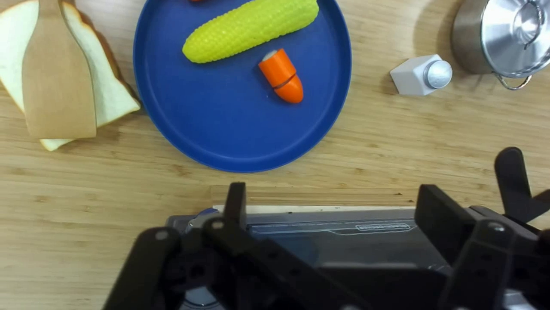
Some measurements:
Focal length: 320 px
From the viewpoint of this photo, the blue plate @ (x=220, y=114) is 38 cm away.
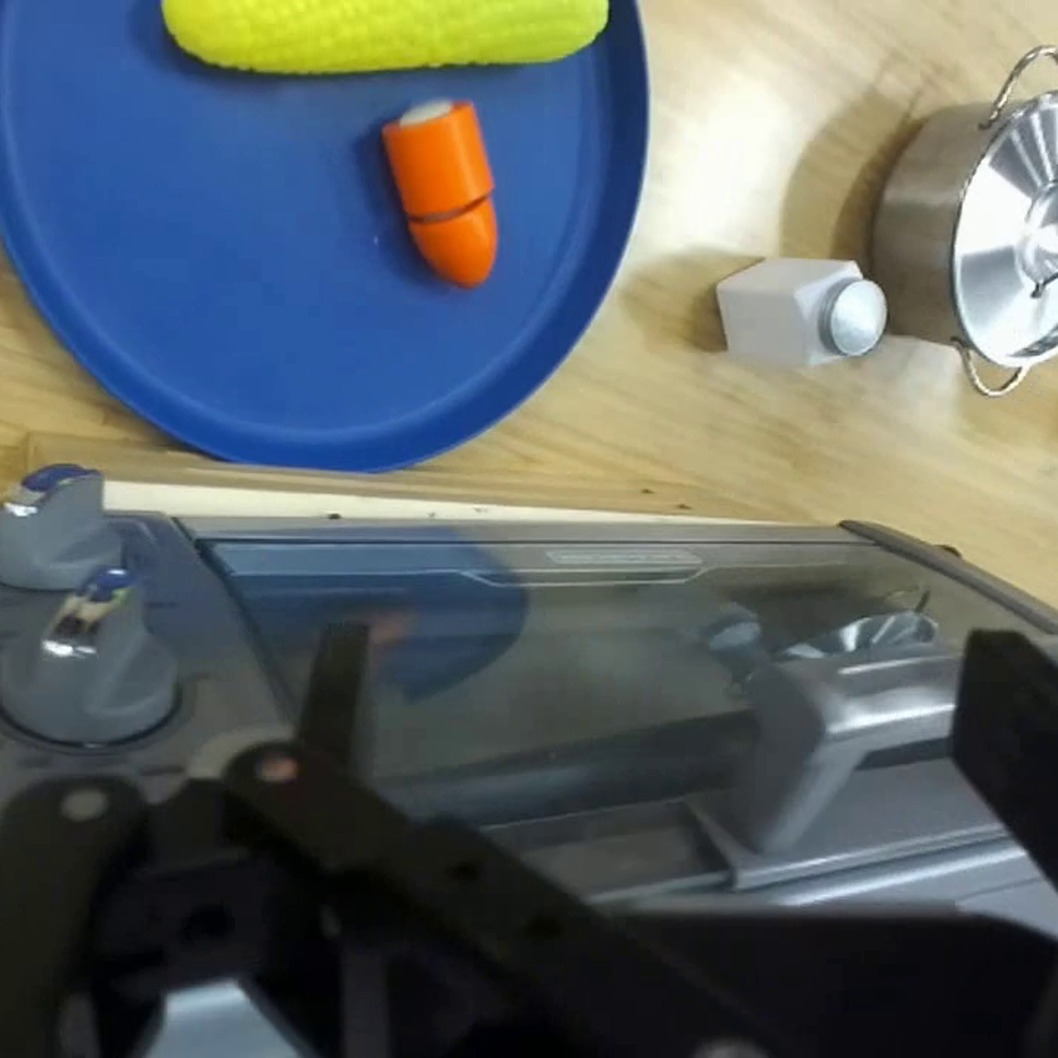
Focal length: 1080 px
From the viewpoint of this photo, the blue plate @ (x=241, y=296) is 38 cm away.
